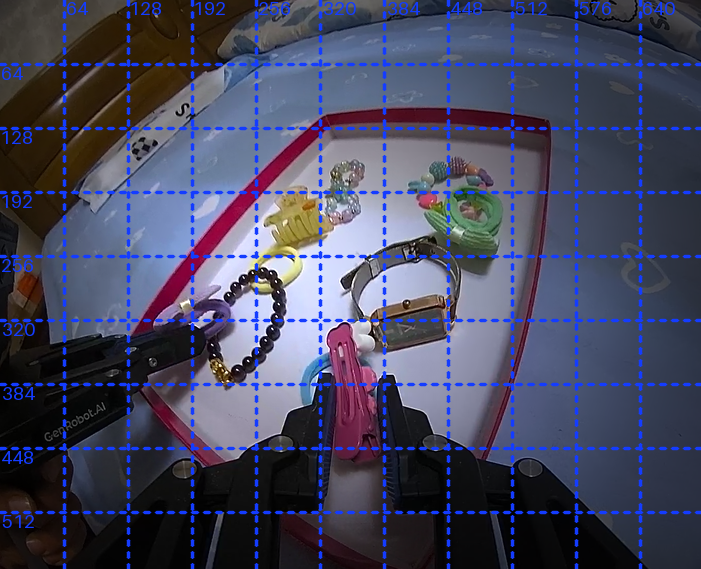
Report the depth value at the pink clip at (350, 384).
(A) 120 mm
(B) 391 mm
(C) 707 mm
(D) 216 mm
(A)

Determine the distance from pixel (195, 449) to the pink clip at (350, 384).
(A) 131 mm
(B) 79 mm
(B)

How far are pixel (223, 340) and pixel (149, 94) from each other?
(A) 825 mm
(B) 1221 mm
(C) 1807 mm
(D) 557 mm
(B)

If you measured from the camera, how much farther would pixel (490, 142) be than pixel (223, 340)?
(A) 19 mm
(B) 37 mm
(B)

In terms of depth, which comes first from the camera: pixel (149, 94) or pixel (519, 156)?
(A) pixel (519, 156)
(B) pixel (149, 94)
(A)

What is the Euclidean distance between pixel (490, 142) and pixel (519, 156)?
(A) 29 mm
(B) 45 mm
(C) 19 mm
(A)

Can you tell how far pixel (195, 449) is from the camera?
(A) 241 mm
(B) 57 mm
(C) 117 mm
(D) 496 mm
(C)

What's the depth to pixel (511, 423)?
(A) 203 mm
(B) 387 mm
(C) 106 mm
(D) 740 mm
(C)

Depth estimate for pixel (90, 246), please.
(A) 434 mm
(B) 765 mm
(A)

